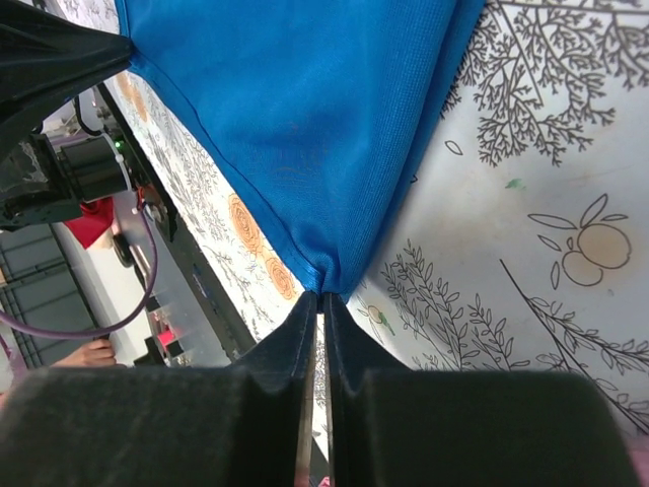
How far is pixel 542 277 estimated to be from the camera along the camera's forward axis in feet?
0.32

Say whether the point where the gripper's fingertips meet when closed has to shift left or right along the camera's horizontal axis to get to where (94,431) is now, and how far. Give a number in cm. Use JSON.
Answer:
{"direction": "left", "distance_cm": 1.7}

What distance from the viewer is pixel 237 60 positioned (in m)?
0.17

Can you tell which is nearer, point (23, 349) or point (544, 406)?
point (544, 406)

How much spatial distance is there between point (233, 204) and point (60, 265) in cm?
241.8

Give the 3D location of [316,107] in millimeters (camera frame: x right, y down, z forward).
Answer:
(-3, -48, 136)

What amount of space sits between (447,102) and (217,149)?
146 mm

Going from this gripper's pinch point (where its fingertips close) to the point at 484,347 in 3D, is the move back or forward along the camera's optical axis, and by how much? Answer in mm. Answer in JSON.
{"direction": "back", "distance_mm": 28}

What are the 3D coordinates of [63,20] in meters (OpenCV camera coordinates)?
(-0.155, -0.135, 0.234)

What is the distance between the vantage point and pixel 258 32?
0.491 feet

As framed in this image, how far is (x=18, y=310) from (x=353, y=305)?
246.4 cm

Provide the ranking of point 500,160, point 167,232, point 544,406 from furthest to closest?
1. point 167,232
2. point 500,160
3. point 544,406

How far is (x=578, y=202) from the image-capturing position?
0.08m

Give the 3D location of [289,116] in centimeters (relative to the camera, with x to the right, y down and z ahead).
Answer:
(-1.3, -5.0, 15.1)

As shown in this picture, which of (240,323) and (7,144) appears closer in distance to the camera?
(7,144)

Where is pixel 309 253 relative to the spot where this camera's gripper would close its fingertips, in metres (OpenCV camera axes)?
(-0.005, -0.017, 0.014)

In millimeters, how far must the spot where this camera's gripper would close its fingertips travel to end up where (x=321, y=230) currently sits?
28

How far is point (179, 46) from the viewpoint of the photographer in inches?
8.18

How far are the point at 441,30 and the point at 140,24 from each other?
21.0cm

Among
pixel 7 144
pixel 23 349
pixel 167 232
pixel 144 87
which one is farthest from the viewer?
pixel 23 349

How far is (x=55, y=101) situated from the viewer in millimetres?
230

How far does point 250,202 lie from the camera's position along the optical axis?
199 millimetres

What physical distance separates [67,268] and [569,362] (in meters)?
2.58

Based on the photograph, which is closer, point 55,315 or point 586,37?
point 586,37

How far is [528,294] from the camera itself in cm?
10.2

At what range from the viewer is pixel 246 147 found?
18.8cm

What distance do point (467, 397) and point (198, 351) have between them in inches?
25.31
